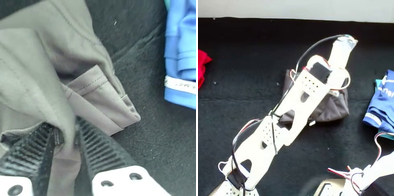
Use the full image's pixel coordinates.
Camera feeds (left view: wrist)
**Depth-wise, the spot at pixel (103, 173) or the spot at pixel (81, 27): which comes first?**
The spot at pixel (103, 173)

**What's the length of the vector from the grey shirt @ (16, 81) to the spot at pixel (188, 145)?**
~0.182 m

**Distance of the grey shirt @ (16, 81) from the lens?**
~0.130 m

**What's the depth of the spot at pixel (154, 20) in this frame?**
~0.197 m

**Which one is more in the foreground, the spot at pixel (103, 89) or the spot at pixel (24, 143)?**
The spot at pixel (24, 143)

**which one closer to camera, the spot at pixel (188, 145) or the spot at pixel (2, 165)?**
The spot at pixel (2, 165)

